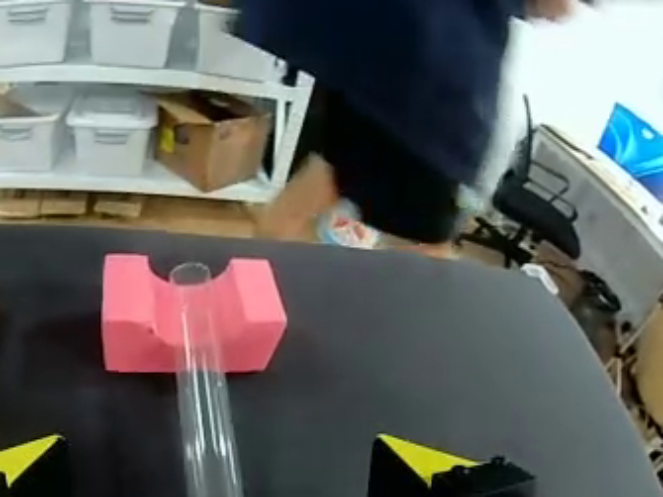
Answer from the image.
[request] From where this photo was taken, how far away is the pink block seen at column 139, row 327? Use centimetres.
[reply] Approximately 15.7 centimetres.
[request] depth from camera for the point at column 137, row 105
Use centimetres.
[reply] Its depth is about 130.9 centimetres.
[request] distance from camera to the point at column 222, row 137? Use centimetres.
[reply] About 133.8 centimetres from the camera.
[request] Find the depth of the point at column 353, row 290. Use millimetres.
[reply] It's 282 millimetres away.
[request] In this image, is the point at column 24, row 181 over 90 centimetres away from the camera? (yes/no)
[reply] Yes
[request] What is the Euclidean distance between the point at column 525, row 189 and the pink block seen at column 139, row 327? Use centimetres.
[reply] It's about 206.0 centimetres.
